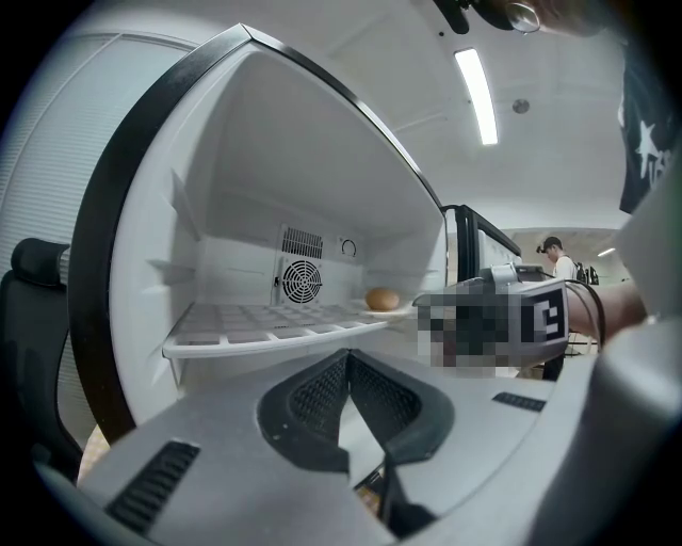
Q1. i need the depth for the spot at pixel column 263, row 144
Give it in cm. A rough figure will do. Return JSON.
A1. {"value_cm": 13}

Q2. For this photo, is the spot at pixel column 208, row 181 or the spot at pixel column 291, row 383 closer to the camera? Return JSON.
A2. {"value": "spot at pixel column 291, row 383"}

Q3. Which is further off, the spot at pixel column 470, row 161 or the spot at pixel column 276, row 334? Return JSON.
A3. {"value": "spot at pixel column 470, row 161"}

